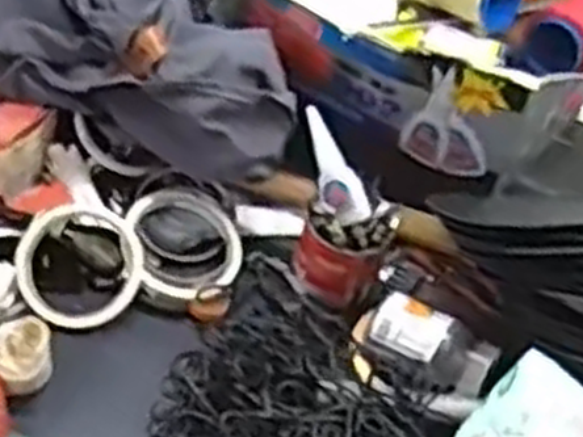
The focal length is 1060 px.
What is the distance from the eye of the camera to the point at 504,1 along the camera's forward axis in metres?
0.766

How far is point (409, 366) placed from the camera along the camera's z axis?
0.739m

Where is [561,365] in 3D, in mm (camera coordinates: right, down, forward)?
(171, 95, 703)

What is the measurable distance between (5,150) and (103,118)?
8.4 centimetres

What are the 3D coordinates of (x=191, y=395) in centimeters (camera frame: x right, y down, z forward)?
(-6.8, 12.0, 70.9)

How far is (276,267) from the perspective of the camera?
32.27 inches

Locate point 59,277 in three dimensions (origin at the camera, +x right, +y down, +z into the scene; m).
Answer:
(-0.175, 0.045, 0.785)

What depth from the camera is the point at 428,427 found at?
0.721 m

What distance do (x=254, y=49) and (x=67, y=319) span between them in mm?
241

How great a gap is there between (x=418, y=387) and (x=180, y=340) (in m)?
0.174

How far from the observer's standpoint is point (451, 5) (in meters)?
0.756

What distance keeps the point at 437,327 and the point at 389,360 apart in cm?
4.1

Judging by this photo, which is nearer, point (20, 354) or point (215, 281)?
point (20, 354)

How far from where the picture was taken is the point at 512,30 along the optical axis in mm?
779

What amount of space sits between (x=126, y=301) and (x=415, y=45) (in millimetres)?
272

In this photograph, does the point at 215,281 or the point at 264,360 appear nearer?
the point at 264,360

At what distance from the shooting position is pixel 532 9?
789mm

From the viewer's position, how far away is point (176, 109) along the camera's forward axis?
748mm

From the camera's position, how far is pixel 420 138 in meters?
0.794

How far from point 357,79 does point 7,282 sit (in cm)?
29.7
